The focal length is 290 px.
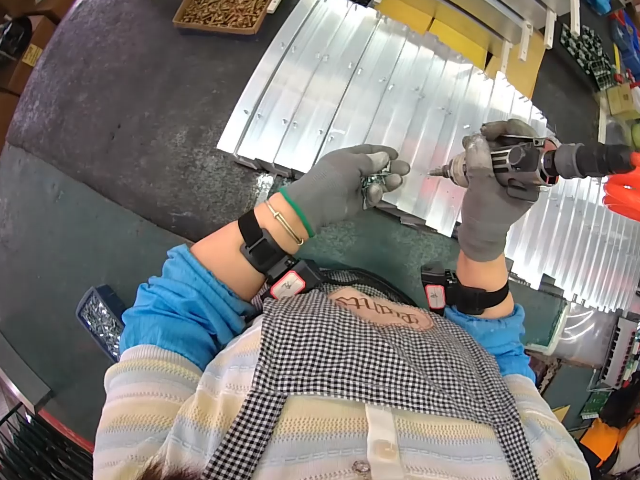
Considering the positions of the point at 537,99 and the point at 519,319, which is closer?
the point at 519,319

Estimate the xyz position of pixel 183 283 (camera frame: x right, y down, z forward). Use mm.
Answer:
(-137, 44, 269)

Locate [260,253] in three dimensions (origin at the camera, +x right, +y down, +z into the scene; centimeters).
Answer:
(-6.1, 1.4, 29.7)

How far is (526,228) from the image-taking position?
1.434m

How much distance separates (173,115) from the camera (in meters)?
0.440

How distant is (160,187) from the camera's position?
44.7cm

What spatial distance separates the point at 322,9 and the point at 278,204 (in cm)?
32.0

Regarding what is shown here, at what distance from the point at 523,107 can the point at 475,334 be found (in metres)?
0.411

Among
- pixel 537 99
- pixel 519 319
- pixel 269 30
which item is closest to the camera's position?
pixel 519 319

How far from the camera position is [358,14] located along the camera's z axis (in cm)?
35.6

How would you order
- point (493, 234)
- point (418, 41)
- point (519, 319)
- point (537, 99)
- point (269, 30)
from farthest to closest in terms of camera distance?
point (537, 99) > point (269, 30) > point (418, 41) > point (519, 319) > point (493, 234)

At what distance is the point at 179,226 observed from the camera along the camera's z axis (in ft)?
1.513

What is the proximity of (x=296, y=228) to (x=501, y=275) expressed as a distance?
23.8 centimetres

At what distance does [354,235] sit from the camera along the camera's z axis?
1.620 feet

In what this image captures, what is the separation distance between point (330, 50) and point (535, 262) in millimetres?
1811

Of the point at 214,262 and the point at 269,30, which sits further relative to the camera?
the point at 269,30

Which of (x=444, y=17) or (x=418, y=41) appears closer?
(x=418, y=41)

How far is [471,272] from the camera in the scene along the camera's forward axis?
289mm

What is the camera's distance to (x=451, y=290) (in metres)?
0.329

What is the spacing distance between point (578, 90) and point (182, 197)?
1.036m

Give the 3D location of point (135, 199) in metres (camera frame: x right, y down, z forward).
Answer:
(-0.332, -0.068, 0.444)

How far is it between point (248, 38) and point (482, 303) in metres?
0.561

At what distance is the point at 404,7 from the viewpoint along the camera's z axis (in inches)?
17.12
